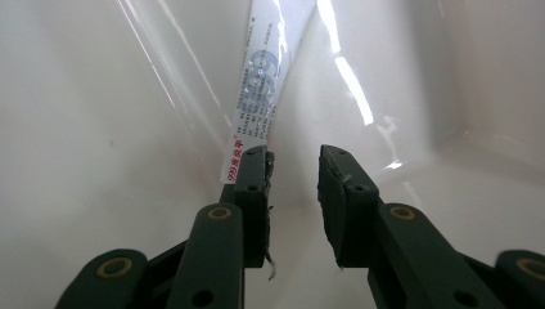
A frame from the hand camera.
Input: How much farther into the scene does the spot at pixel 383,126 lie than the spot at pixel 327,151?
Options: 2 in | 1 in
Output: 2 in
